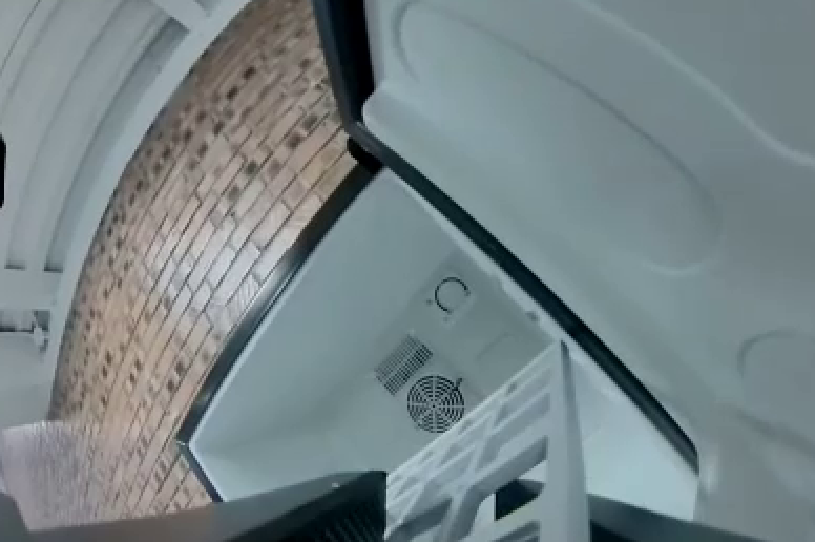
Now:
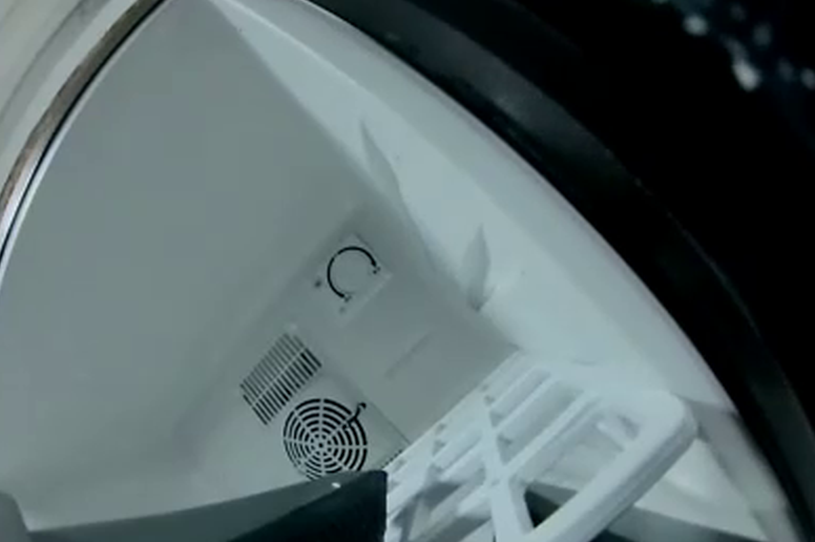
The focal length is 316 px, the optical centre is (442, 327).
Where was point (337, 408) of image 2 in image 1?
[444, 381]
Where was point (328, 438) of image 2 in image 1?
[439, 401]
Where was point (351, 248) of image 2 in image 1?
[451, 279]
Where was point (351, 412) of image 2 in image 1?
[454, 384]
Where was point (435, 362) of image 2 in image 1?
[508, 351]
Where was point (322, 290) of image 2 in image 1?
[432, 307]
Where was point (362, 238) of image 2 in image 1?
[457, 273]
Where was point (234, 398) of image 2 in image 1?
[368, 379]
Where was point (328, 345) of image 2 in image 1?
[437, 341]
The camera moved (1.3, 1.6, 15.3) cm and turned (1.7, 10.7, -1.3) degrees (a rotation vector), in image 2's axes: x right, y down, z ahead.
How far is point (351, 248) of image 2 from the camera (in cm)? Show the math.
Match in image 1: (451, 279)
Lens distortion: small
Without the rotation = (451, 279) rotated by (-1.7, -10.7, 1.3) degrees = (393, 288)
Shift in x = 393 - 351 = 42 px
Pixels from centre = 393 - 442 = -49 px
Depth = (focal length * move right - pixels from centre * move ahead) / shift = (316 * 1.3 - (-49) * 15.3) / 42 = (410.8 - (-749.7)) / 42 = 1160.5 / 42 = 27.6 cm
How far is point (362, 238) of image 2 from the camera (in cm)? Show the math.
Match in image 1: (457, 273)
Lens distortion: small
Without the rotation = (457, 273) rotated by (-1.7, -10.7, 1.3) degrees = (399, 282)
Shift in y = 282 - 238 = 44 px
Pixels from centre = 282 - 327 = -45 px
Depth = (focal length * move down - pixels from centre * move ahead) / shift = (316 * 1.6 - (-45) * 15.3) / 44 = (505.6 - (-688.5)) / 44 = 1194.1 / 44 = 27.1 cm
